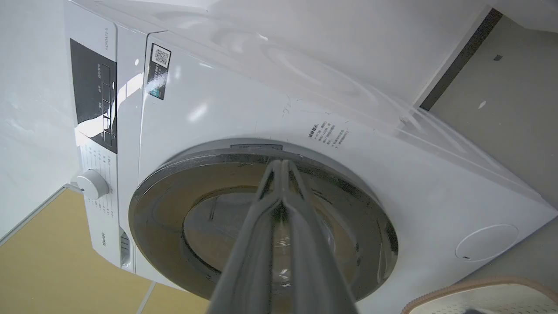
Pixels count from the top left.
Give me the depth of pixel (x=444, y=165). I'd say 0.31 meters.
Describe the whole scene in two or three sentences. A gripper points toward the round, dark glass door of a white front-loading washing machine, which appears tilted in the view. The machine has a dark display panel, a round knob and a few labels on its front. A yellowish surface shows at the lower left, and a greyish floor is at the right with part of a light-coloured, rimmed object at the bottom right.
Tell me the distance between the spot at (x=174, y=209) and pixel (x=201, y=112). About 0.20 meters, straight-line.
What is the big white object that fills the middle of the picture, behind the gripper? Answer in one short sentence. It is a front-loading washing machine.
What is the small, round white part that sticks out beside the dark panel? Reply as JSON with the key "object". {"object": "control knob"}
